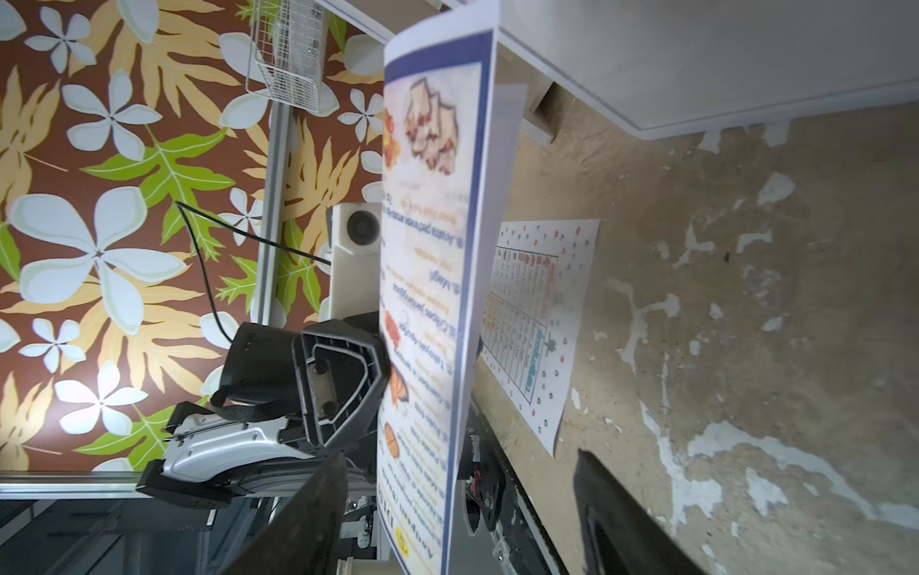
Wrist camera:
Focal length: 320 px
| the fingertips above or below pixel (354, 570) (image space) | above |
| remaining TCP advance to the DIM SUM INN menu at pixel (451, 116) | 30mm |
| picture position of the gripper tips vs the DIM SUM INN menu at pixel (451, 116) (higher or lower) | lower |
